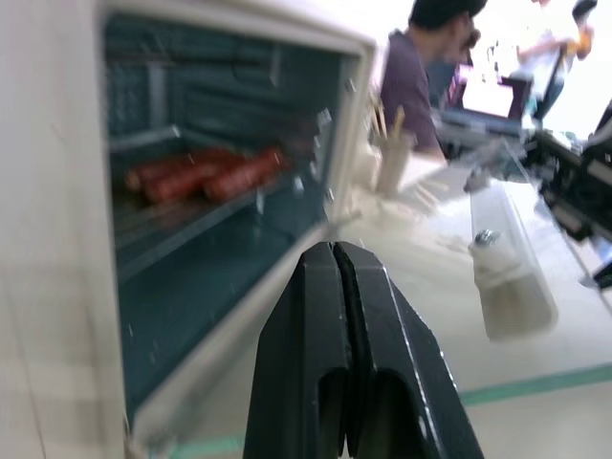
[request] Would you say the surface at column 360, row 261 is behind the surface at column 221, row 209, depth-wise, from the camera's view? Return a boolean.
[reply] False
[request] Is the surface at column 96, row 274 nearer the camera than the surface at column 300, row 223, or is it the reverse?
[reply] The surface at column 96, row 274
[request] Give the depth of the surface at column 320, row 106 relative to the camera.
[reply] Approx. 34.9 cm
[request] Is the surface at column 105, row 376 more than 7 cm from where the picture was taken? Return a boolean.
[reply] True
[request] Where along the depth axis is the surface at column 165, row 419, counting from the camera?
[reply] Approx. 17.4 cm
